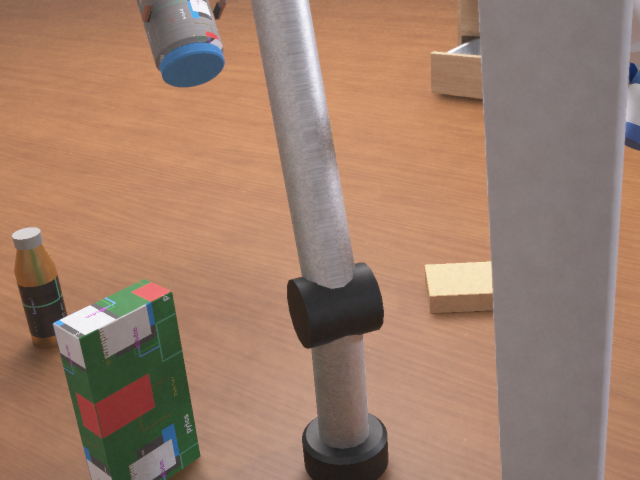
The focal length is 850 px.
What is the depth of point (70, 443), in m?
0.81
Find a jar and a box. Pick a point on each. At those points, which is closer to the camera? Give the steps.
Jar: pixel (184, 41), depth ≈ 98.1 cm
Box: pixel (129, 385), depth ≈ 69.4 cm
Compare the depths: 69.4 < 98.1
Closer: box
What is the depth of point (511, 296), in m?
0.35
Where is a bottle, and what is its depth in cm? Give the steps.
Position in the image: (38, 287)
Edges: (24, 228), (54, 347)
Span in the image = √((54 - 24)² + (347 - 228)²) = 123 px
Physical span ≈ 14.1 cm
Distance = focal length × physical span / span in the image = 850 × 14.1 / 123 = 97.4 cm
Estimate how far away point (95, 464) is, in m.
0.72
